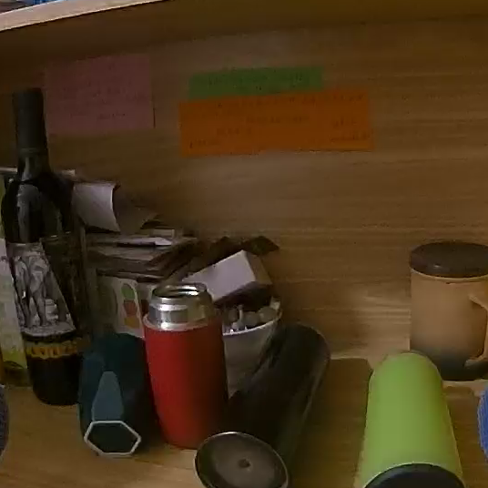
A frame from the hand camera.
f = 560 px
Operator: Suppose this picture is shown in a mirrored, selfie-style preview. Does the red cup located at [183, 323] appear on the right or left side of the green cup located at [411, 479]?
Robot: right
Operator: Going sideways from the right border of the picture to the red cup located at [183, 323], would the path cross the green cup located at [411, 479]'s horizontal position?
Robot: yes
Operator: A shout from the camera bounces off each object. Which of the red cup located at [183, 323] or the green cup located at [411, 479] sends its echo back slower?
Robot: the red cup
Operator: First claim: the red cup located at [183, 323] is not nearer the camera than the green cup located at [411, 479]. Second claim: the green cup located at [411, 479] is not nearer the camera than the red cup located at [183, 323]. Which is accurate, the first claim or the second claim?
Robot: the first claim
